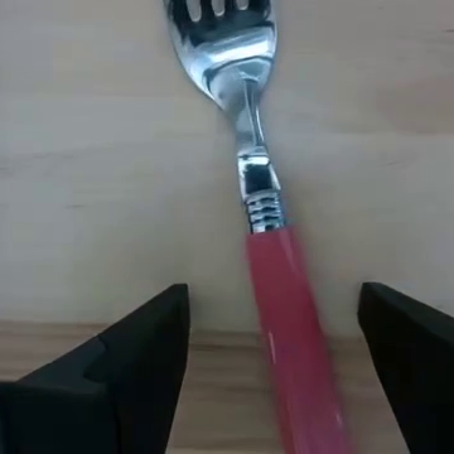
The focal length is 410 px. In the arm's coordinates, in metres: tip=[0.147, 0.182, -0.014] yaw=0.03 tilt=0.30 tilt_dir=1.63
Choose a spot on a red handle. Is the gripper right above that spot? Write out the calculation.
Red handle: pixel (288, 341)
Going straight down, the gripper lands at: (276, 302)
Error right in the picture ≈ 0.002 m
Error up in the picture ≈ -0.008 m
Picture right, in the arm's axes = (cos(yaw), sin(yaw)) = (cos(0.03), sin(0.03)) = (1.000, 0.030)
Picture up, in the arm's axes = (-sin(yaw), cos(yaw)) = (-0.030, 1.000)
Move = error right × picture right + error up × picture up = 0.002 × (1.000, 0.030) + (-0.008) × (-0.030, 1.000) = (0.002, -0.008) m
Goal = tip + move = (0.147, 0.182) + (0.002, -0.008) = (0.149, 0.174) m
Length of the move = √(0.002² + (-0.008)²) = 0.008 m
Lined up (within 0.02 m)? 0.008 < 0.02, so yes
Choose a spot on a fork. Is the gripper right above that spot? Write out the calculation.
Fork: pixel (266, 240)
Going straight down, the gripper lands at: (276, 302)
Error right in the picture ≈ -0.003 m
Error up in the picture ≈ 0.017 m
Picture right, in the arm's axes = (cos(yaw), sin(yaw)) = (cos(0.03), sin(0.03)) = (1.000, 0.030)
Picture up, in the arm's axes = (-sin(yaw), cos(yaw)) = (-0.030, 1.000)
Move = error right × picture right + error up × picture up = -0.003 × (1.000, 0.030) + 0.017 × (-0.030, 1.000) = (-0.004, 0.017) m
Goal = tip + move = (0.147, 0.182) + (-0.004, 0.017) = (0.143, 0.199) m
Length of the move = √((-0.004)² + 0.017²) = 0.017 m
Lined up (within 0.02 m)? 0.017 < 0.02, so yes
